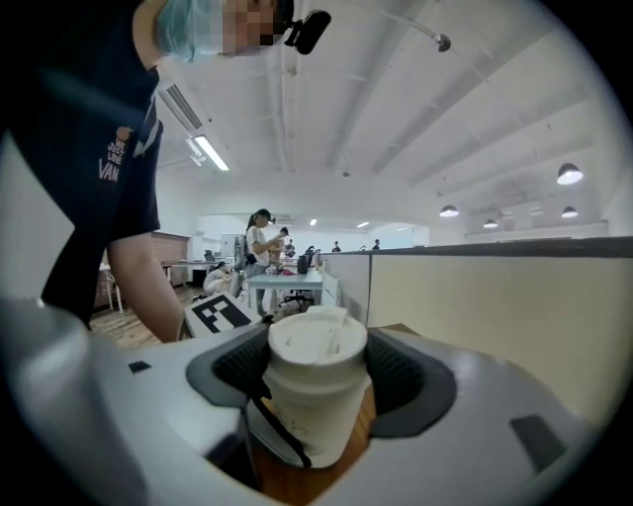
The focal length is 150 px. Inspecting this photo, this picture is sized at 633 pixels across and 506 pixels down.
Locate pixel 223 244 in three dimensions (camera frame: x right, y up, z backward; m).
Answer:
(-3.644, 0.363, -5.096)

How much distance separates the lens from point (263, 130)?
241.7 cm

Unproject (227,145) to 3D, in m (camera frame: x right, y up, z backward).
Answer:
(-2.057, 2.454, -2.625)

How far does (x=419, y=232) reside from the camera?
478.7 centimetres

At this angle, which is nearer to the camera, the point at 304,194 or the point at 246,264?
the point at 246,264

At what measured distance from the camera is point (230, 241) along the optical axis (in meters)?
5.14

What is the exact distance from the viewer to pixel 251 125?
2.21m

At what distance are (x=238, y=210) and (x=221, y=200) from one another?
2.270 ft

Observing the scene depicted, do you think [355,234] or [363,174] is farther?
[355,234]

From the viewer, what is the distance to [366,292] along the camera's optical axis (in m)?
0.80

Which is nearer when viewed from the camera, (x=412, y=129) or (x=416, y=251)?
(x=416, y=251)

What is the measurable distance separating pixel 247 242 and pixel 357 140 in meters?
3.19

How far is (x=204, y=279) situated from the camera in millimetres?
3616

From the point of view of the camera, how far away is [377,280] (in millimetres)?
702

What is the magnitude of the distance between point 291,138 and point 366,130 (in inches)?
62.21

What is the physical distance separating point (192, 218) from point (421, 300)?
530.3cm

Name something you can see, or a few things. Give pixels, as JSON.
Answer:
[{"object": "lid", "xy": [316, 342]}]

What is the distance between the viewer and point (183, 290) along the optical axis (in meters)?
3.06
